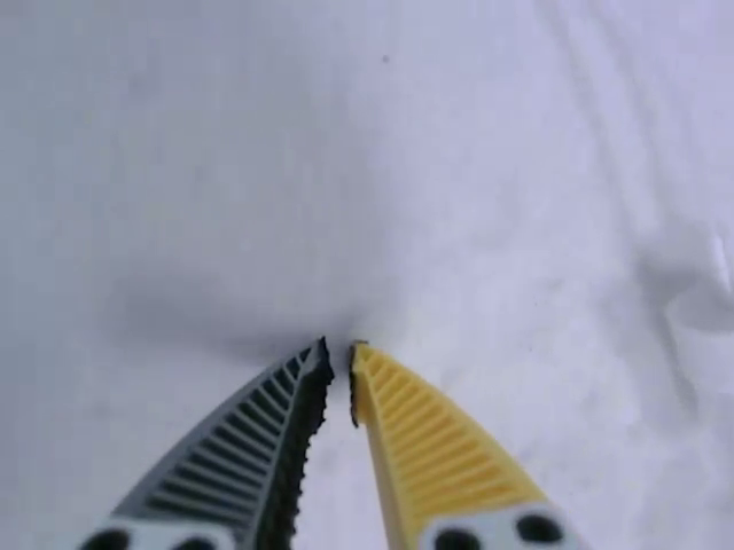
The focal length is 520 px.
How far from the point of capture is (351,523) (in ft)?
0.45

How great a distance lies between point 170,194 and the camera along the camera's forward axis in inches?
4.61

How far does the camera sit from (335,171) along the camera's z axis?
12.0 centimetres

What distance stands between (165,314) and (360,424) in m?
0.05

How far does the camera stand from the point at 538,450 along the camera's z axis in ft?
0.45

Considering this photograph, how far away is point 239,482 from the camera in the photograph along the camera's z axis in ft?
0.28

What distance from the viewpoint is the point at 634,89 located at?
0.409 ft

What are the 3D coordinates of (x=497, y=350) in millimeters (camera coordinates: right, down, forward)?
(33, 19, 131)

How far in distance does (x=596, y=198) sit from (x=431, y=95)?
0.05 meters

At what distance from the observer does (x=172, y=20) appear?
11.1 centimetres

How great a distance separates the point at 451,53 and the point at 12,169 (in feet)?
0.33

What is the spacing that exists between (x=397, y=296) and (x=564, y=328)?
0.145 ft

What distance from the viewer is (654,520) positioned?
0.14 m

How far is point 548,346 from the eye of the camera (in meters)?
0.13

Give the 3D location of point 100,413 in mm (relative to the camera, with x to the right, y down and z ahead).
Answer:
(-64, 32, 123)

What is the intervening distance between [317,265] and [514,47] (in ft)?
0.22

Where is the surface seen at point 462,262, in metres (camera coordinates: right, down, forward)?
(0.023, -0.003, 0.127)

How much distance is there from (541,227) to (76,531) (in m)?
0.14
